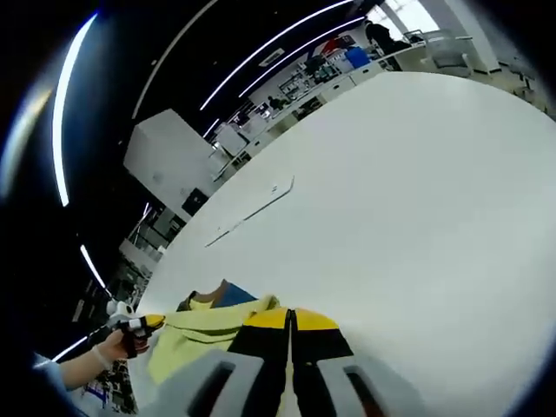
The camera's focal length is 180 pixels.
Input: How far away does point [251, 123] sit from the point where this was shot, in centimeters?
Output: Roughly 196 centimeters
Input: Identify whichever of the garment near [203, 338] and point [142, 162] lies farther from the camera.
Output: Point [142, 162]
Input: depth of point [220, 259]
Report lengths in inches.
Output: Roughly 13 inches
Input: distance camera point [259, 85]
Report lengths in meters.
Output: Roughly 4.72 meters
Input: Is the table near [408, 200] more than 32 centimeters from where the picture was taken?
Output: No
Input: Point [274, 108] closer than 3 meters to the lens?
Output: No
